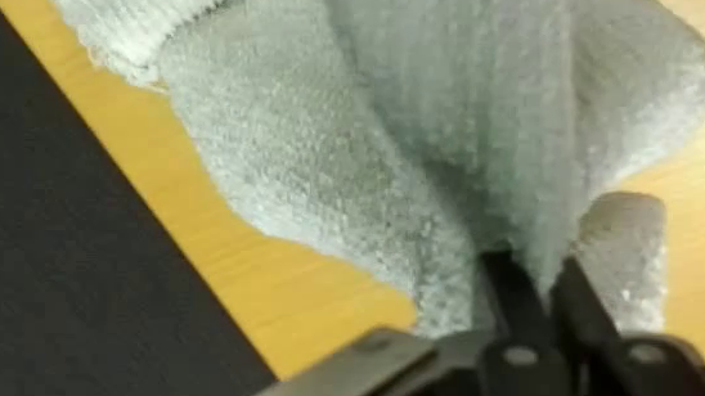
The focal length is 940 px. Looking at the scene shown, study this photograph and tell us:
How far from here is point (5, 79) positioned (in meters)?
1.340

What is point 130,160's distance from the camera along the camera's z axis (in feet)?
1.381

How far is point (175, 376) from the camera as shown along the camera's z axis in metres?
1.620

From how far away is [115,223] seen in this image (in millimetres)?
1458

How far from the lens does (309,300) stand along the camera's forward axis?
45.0cm

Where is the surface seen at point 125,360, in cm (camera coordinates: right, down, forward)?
(-38.7, 27.9, 161.4)

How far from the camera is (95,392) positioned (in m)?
1.666

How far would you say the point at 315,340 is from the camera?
1.518 ft

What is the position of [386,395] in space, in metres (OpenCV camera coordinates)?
(0.004, 0.025, 0.119)

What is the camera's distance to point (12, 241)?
1.499 meters

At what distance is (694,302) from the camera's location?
1.396 feet

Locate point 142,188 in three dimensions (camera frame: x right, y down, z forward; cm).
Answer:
(-9.5, -0.4, 42.9)
